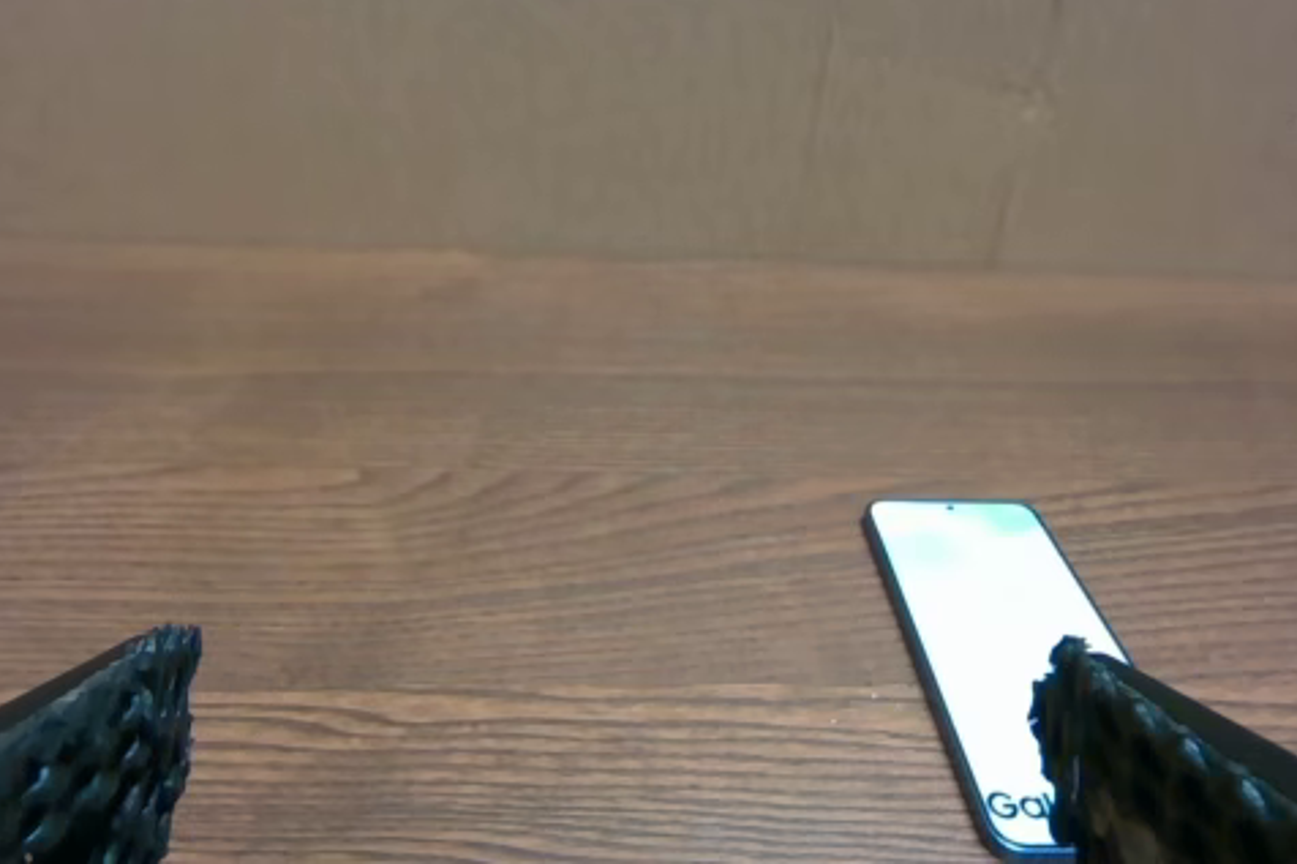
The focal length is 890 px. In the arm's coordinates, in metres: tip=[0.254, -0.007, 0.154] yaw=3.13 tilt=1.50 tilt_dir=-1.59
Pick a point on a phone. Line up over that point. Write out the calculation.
Phone: at (974, 647)
Spot straight below the gripper: below the image
Offset right in the image ~ 0.133 m
Offset up in the image ~ 0.159 m
Image right, in the arm's axes = (cos(yaw), sin(yaw)) = (cos(3.13), sin(3.13)) = (-1.000, 0.012)
Image up, in the arm's axes = (-sin(yaw), cos(yaw)) = (-0.012, -1.000)
Move = offset right * image right + offset up * image up = 0.133 * (-1.000, 0.012) + 0.159 * (-0.012, -1.000) = (-0.135, -0.157) m
Target = tip + move = (0.254, -0.007) + (-0.135, -0.157) = (0.119, -0.164) m
Length of the move = sqrt((-0.135)**2 + (-0.157)**2) = 0.207 m
Lined up to begin with (within 0.02 m)? 0.207 >= 0.02, so no
